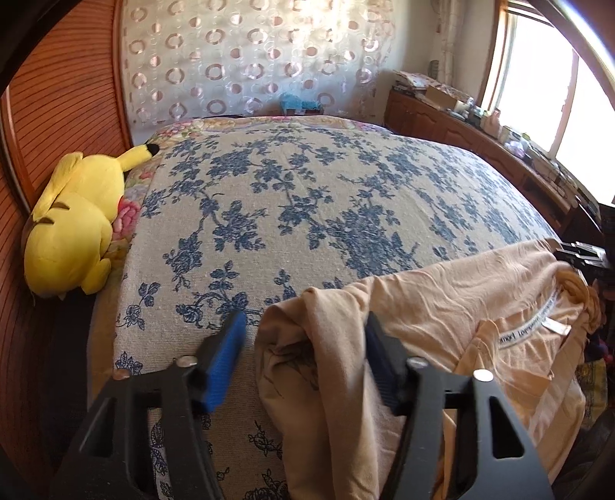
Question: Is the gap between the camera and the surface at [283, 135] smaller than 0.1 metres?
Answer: No.

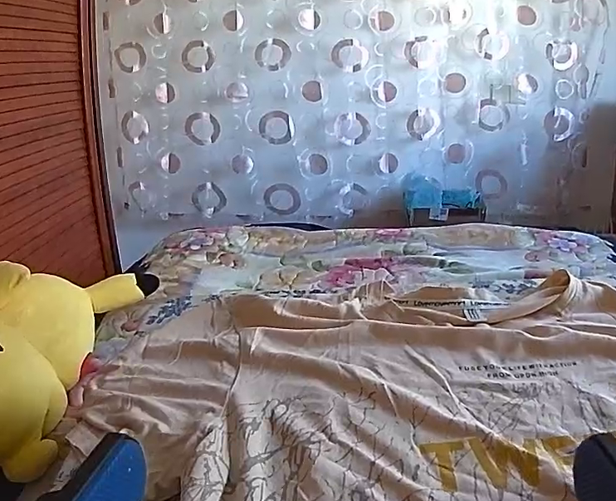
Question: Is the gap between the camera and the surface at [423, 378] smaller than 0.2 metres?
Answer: No.

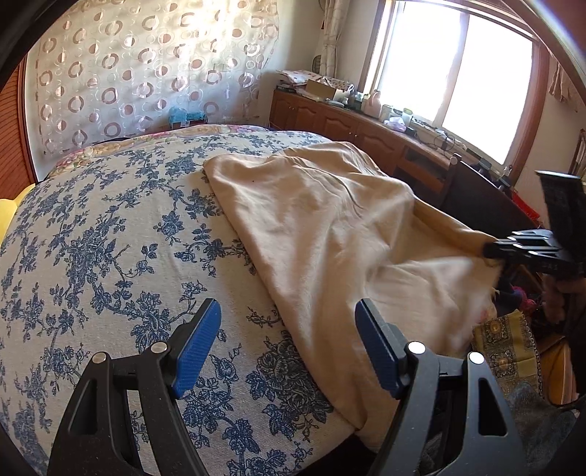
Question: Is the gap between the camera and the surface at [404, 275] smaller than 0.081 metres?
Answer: No.

